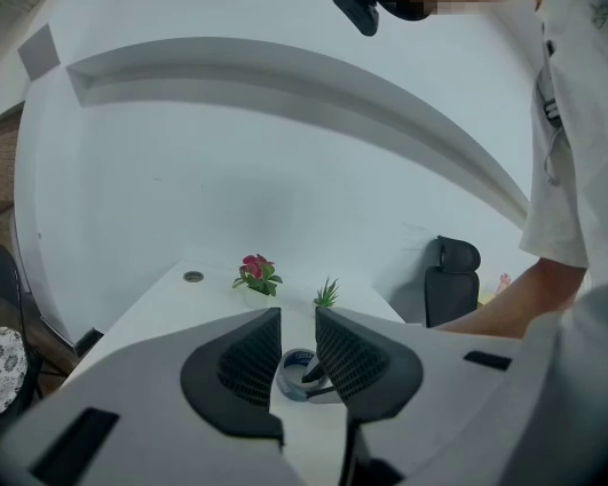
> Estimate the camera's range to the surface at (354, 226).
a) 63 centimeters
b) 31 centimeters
a
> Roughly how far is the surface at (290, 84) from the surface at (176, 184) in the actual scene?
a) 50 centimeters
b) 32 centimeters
a
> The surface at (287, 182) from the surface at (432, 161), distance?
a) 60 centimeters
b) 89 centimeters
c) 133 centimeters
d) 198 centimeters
a
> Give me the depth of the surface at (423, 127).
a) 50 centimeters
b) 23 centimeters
a
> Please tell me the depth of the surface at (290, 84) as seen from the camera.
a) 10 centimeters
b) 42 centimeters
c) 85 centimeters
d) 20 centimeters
b
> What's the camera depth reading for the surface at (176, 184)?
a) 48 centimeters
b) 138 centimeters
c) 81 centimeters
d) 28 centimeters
a
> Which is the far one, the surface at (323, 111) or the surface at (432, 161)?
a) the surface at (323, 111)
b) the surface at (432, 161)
b
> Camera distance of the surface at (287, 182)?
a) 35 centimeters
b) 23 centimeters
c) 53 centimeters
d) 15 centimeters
c
